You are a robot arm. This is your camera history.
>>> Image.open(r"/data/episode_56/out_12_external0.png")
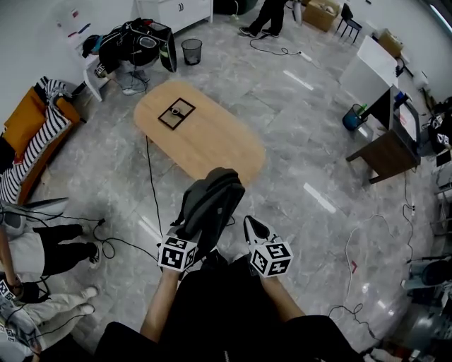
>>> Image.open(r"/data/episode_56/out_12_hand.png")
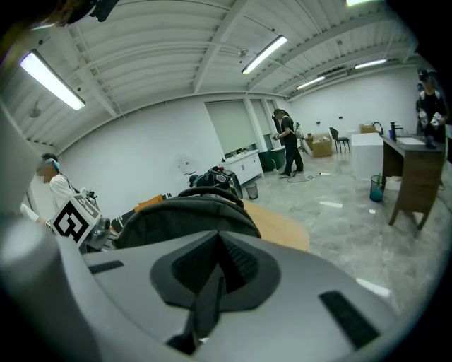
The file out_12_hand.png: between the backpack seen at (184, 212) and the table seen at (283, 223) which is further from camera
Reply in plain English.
My answer is the table.

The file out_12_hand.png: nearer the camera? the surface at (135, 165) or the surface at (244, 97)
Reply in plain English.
That would be the surface at (135, 165).

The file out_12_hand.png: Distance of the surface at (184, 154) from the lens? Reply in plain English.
Close to 2.23 m.

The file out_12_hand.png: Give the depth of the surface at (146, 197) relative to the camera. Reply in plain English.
1.93 m.

